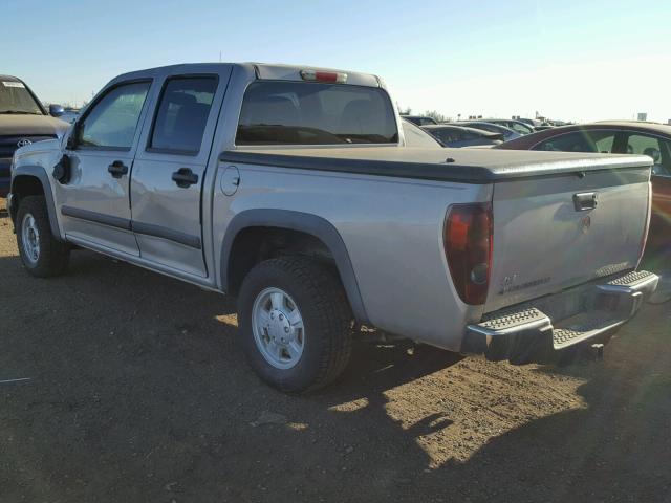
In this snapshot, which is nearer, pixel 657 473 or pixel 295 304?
pixel 657 473

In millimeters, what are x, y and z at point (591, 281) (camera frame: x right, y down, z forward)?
(1429, 167, 3428)

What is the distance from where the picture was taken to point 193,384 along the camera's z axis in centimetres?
378

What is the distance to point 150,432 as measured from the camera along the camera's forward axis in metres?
3.19

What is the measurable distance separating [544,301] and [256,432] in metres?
1.63

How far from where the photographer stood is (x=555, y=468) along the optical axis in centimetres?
293

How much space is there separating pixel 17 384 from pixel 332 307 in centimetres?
201

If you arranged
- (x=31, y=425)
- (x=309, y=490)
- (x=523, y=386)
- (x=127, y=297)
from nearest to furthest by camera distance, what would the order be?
(x=309, y=490), (x=31, y=425), (x=523, y=386), (x=127, y=297)

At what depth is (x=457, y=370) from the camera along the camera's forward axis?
410 cm

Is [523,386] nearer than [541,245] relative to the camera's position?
No

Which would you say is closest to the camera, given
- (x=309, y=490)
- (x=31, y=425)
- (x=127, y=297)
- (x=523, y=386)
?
(x=309, y=490)

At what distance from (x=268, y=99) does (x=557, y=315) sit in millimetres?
2291

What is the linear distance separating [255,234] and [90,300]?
2306 millimetres

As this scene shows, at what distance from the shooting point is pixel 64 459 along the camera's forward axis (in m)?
2.93

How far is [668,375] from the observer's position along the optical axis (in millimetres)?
3998

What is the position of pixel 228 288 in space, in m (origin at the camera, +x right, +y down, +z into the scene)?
(-0.68, 0.24, 3.89)

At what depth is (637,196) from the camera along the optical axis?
3559 millimetres

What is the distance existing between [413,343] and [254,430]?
3.38ft

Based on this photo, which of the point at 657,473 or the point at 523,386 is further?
the point at 523,386

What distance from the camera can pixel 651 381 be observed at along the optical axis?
3906 millimetres

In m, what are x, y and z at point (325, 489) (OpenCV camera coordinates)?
(-0.04, 1.06, 2.74)

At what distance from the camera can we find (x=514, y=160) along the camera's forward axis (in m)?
2.92

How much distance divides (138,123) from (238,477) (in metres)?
2.76
